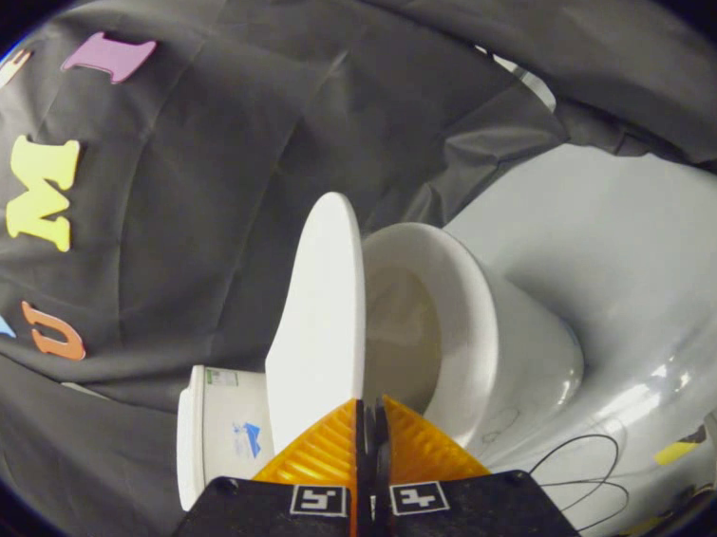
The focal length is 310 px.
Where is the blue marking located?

The blue marking is on the white toilet tank.

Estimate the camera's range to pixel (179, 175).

Approx. 0.727 meters

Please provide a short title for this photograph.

Gripper Facing a White Toilet

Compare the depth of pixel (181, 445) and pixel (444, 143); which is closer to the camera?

Pixel (181, 445)

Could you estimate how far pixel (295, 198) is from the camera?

Approx. 0.909 meters

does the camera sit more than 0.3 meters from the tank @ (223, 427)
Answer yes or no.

Yes

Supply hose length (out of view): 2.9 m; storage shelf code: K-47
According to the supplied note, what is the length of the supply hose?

2.9 m

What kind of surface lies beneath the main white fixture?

A shiny, pale grey floor

